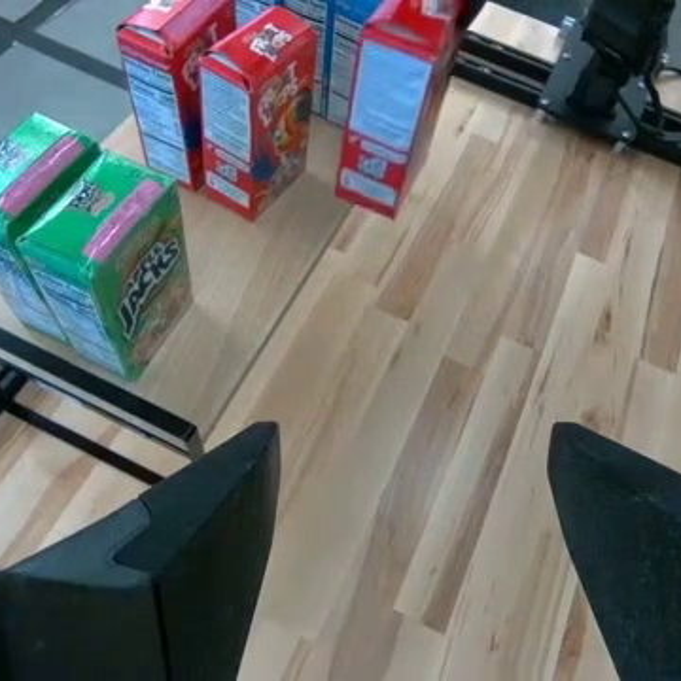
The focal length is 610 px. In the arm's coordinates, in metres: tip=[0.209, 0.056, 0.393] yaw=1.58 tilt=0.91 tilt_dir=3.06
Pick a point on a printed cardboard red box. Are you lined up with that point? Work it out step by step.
Printed cardboard red box: at (407, 36)
Where the gripper would land if lowered straight down: (325, 657)
Gap right in the picture ≈ 0.017 m
Gap up in the picture ≈ 0.239 m
Picture right, in the arm's axes = (cos(yaw), sin(yaw)) = (cos(1.58), sin(1.58)) = (-0.009, 1.000)
Picture up, in the arm's axes = (-sin(yaw), cos(yaw)) = (-1.000, -0.009)
Move = gap right × picture right + gap up × picture up = 0.017 × (-0.009, 1.000) + 0.239 × (-1.000, -0.009) = (-0.239, 0.015) m
New position = tip + move = (0.209, 0.056) + (-0.239, 0.015) = (-0.030, 0.071) m
Distance to move = √((-0.239)² + 0.015²) = 0.239 m
Lined up (within 0.02 m)? 0.239 ≥ 0.02, so no
